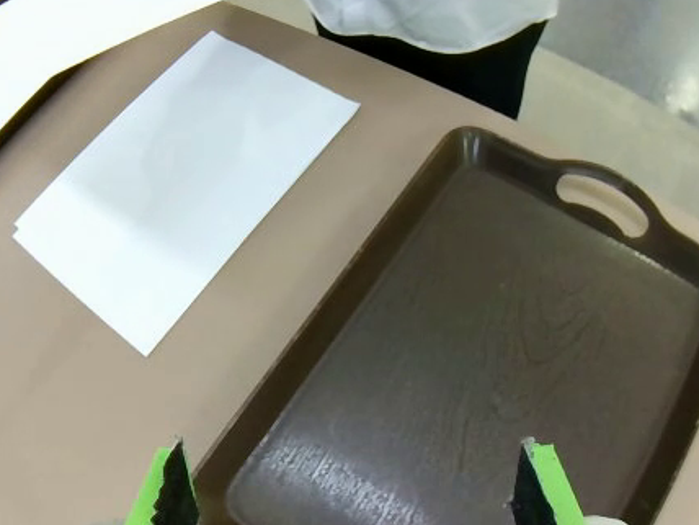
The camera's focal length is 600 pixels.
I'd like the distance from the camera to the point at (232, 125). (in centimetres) Maybe 56.9 centimetres.
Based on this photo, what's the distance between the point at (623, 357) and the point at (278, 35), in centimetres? ~47.1 centimetres
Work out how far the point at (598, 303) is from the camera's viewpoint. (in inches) About 16.3 inches from the camera.
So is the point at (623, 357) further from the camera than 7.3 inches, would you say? yep
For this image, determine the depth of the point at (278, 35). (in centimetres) Somewhere near 61.5 centimetres.
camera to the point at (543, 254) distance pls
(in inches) The depth is 17.4 inches.
